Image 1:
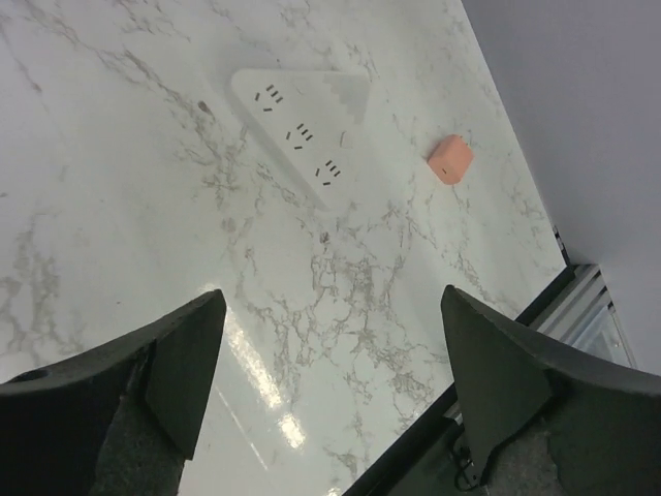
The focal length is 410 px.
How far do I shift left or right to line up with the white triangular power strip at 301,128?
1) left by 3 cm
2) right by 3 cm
1)
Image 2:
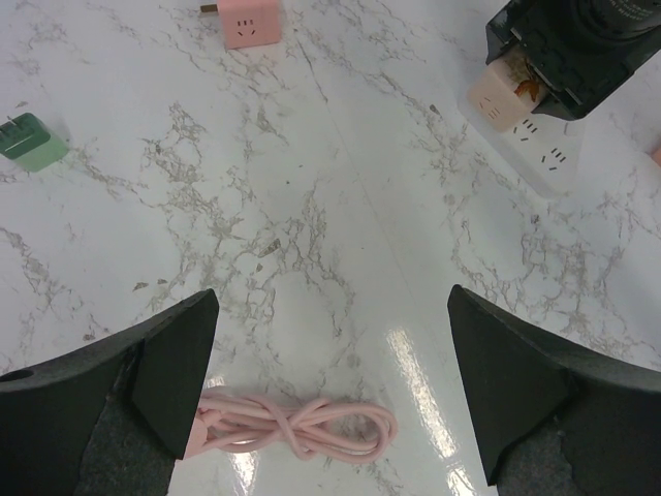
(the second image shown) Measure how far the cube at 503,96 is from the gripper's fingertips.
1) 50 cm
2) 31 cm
2)
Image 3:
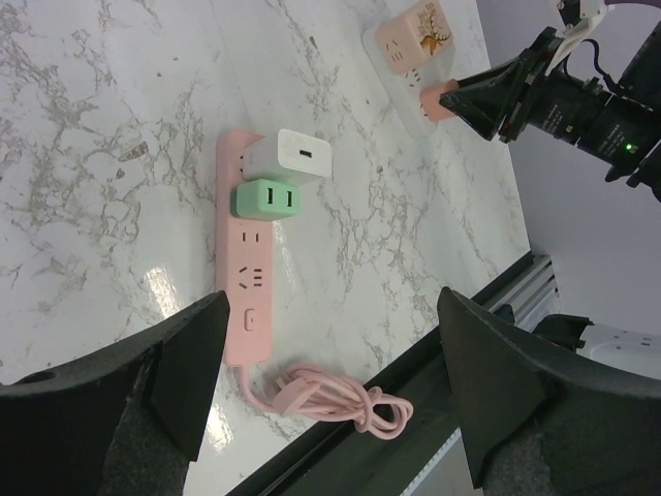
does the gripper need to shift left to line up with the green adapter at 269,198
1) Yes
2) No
1)
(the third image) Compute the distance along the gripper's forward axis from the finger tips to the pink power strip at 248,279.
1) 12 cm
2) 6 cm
1)
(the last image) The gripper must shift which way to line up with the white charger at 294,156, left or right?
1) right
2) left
2)
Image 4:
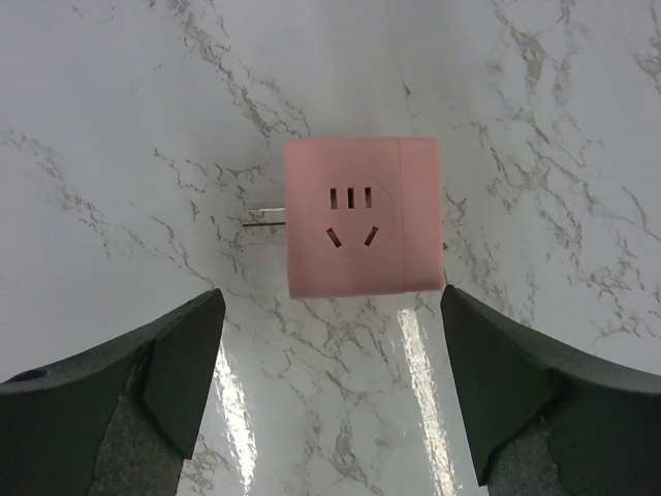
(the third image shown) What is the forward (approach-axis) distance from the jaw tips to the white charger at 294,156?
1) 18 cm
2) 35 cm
1)
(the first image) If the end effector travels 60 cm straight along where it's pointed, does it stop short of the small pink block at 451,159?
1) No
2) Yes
1)
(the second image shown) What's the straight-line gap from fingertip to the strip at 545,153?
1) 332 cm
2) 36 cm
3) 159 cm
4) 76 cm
2)
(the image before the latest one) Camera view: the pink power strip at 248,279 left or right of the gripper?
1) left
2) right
1)
